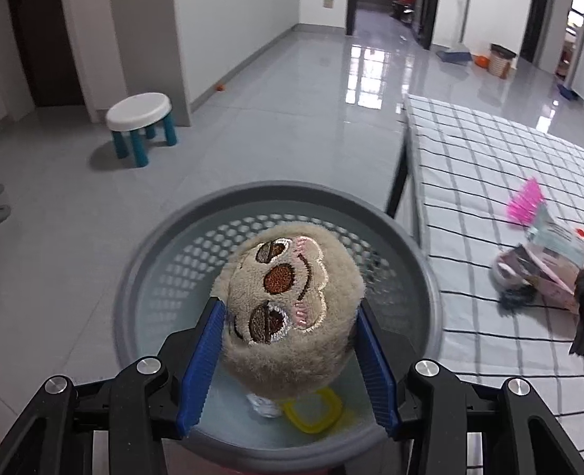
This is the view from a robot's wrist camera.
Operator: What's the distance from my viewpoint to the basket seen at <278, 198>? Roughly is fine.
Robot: Its depth is about 0.3 m.
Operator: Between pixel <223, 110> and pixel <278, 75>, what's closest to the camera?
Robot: Pixel <223, 110> is in front.
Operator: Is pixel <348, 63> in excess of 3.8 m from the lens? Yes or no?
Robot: no
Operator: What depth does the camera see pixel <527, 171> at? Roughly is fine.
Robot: I'd estimate 0.4 m.
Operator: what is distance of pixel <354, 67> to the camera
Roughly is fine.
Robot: Close to 1.9 m.
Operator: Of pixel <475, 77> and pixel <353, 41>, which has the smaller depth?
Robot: That would be pixel <475, 77>.
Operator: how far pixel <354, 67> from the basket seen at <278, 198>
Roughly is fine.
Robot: Somewhere around 2.0 m.
